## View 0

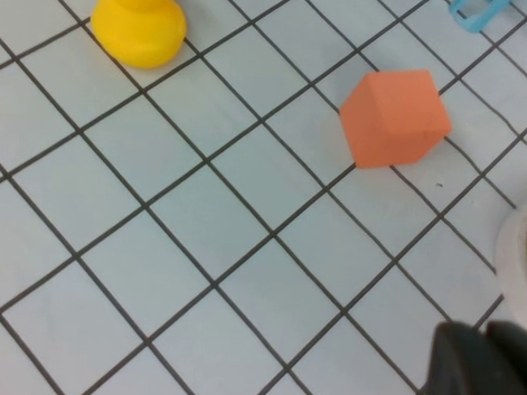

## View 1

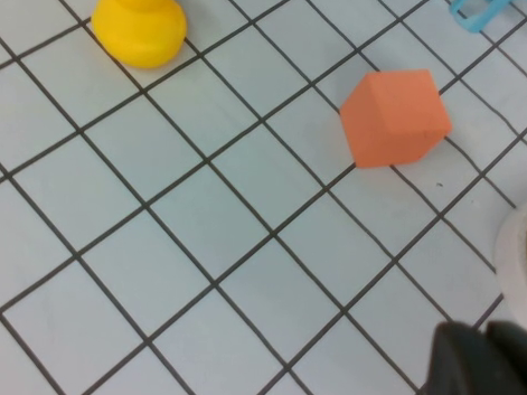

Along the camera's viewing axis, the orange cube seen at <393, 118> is 33.1 cm out.
